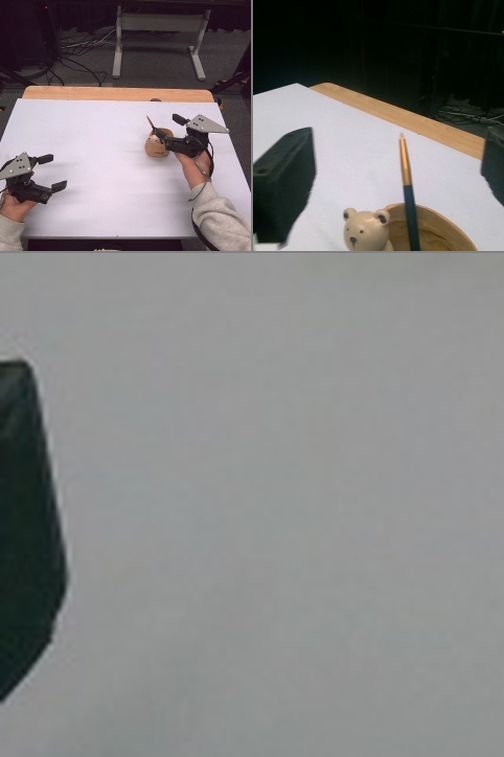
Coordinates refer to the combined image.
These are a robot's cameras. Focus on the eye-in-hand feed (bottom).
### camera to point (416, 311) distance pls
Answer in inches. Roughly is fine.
12 in

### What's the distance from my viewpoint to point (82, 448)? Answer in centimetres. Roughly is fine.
26 cm

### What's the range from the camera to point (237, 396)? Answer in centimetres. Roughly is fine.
27 cm

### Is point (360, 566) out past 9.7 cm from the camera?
Yes

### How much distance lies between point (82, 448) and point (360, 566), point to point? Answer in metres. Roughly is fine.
0.08 m

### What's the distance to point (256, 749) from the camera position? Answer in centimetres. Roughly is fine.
19 cm

